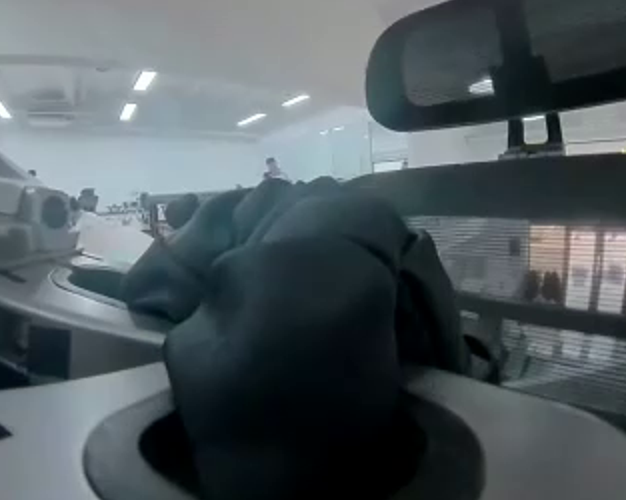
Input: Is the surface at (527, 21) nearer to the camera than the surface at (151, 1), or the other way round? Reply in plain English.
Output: The surface at (527, 21), I think.
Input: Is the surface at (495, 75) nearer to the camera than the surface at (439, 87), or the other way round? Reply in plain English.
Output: The surface at (495, 75), I think.
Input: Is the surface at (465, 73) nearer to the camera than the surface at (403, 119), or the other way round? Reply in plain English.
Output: The surface at (465, 73), I think.
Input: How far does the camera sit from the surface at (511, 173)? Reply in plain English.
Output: Approximately 29.2 cm.
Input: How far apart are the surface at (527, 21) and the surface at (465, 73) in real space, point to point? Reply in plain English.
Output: That's roughly 9.4 cm.
